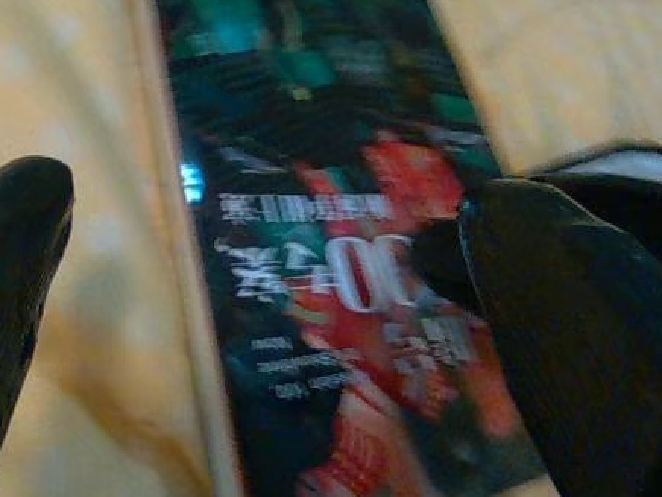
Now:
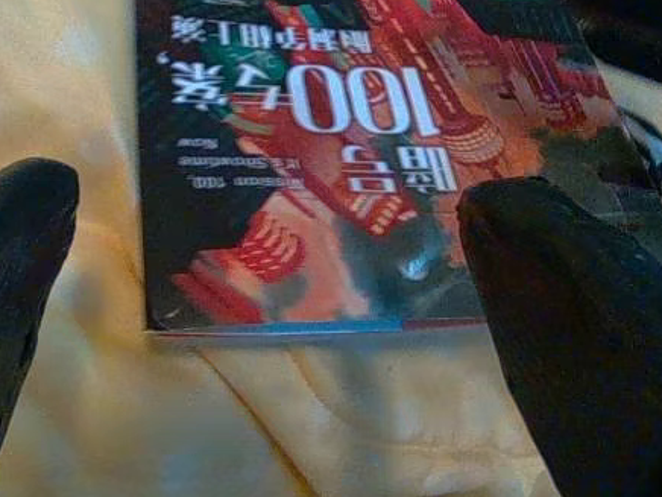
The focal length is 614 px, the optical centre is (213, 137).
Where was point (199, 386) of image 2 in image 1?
out of view
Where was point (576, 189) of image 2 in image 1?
hidden
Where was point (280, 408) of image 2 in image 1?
out of view
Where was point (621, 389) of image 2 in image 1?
on the gripper
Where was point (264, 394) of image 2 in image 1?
out of view
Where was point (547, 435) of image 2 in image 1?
on the gripper
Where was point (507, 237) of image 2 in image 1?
on the gripper
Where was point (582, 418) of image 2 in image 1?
on the gripper
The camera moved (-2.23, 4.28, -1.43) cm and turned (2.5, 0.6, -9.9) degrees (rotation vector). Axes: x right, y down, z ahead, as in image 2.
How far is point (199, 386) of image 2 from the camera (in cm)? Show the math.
Same point in image 1: out of view, so can't triangulate
Depth ≈ 14.6 cm
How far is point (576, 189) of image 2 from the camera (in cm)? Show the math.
Same point in image 1: hidden, so can't triangulate
Depth ≈ 17.8 cm
